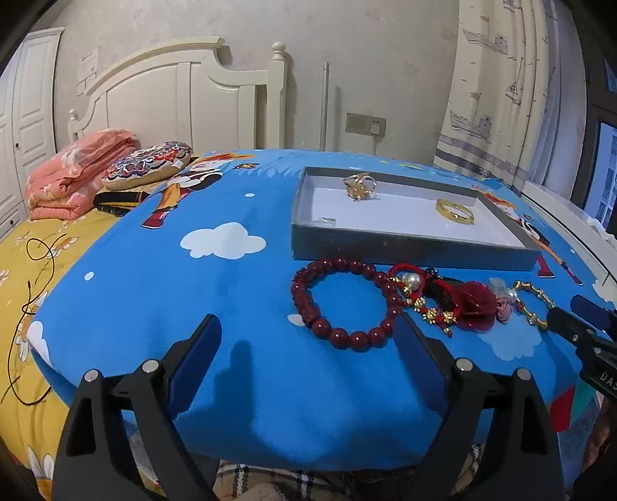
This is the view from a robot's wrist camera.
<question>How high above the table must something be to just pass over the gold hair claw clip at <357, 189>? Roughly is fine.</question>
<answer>Its top is 3 cm up.</answer>
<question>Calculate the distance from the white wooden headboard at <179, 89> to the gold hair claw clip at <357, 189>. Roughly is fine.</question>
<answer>Straight line: 106 cm.</answer>
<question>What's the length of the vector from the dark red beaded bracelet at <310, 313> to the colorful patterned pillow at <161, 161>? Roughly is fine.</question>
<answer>They're about 75 cm apart.</answer>
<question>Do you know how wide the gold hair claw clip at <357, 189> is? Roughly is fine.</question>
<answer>3 cm</answer>
